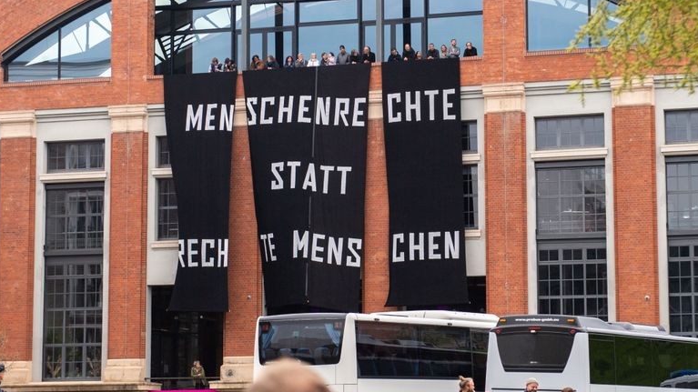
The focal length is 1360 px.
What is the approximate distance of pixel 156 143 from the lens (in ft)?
142

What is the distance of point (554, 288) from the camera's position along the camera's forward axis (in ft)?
132

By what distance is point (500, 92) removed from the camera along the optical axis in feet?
135

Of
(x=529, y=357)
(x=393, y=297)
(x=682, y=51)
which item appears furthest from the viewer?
(x=393, y=297)

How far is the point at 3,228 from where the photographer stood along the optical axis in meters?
43.7

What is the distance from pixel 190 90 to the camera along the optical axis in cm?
4245

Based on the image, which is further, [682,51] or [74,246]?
[74,246]

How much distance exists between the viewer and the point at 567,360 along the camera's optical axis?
26883 millimetres

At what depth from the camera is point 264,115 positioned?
136 feet

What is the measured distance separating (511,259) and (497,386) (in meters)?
13.1

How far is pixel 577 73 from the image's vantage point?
40.4 metres

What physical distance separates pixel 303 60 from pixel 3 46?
10.2 meters

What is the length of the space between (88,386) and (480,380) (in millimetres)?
14945

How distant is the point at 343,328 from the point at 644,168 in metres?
14.8

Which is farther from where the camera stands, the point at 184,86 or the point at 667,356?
the point at 184,86

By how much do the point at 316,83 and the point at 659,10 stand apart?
1053 inches

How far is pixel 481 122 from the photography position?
41292mm

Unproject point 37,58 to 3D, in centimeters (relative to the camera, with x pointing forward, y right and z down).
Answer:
(4501, -1026, -453)

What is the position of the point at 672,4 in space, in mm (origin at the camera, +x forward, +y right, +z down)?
(14805, 3513, -2088)

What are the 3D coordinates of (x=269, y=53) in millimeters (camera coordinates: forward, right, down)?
(43292, -2512, -4534)

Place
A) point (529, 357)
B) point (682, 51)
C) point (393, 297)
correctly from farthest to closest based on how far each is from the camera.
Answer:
1. point (393, 297)
2. point (529, 357)
3. point (682, 51)

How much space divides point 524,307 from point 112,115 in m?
14.4
